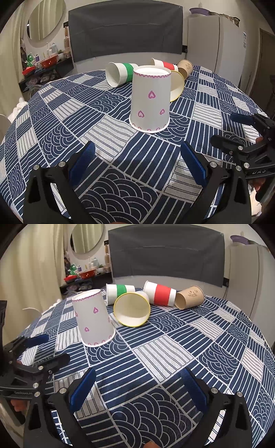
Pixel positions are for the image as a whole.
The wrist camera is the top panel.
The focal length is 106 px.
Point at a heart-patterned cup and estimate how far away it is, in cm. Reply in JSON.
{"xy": [150, 99], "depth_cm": 13.5}
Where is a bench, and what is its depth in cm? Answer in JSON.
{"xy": [72, 110], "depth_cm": 21.5}
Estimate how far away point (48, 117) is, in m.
0.194
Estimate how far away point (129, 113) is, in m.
0.205
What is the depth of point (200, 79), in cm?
35.9
